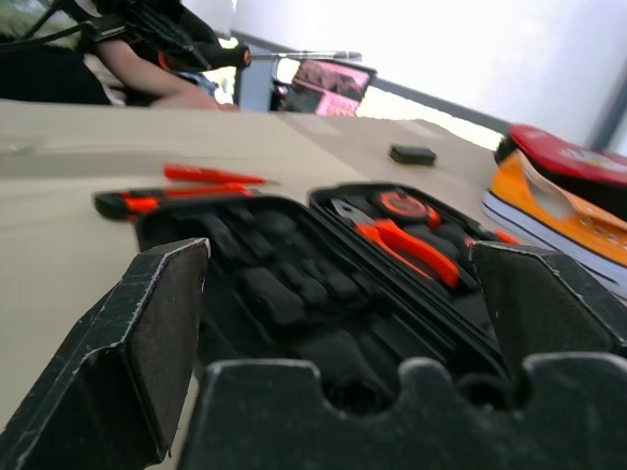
Distance from camera to the point at (394, 326): does it exceed 14 cm? Answer yes or no. Answer: yes
Tell me the distance between the camera and the point at (422, 261). Answer: 33.2 cm
farther from camera: the point at (587, 340) than the point at (312, 90)? Answer yes or no. Answer: no
Can you tell how far the point at (344, 89) is from the camera? Answer: 106.7 cm
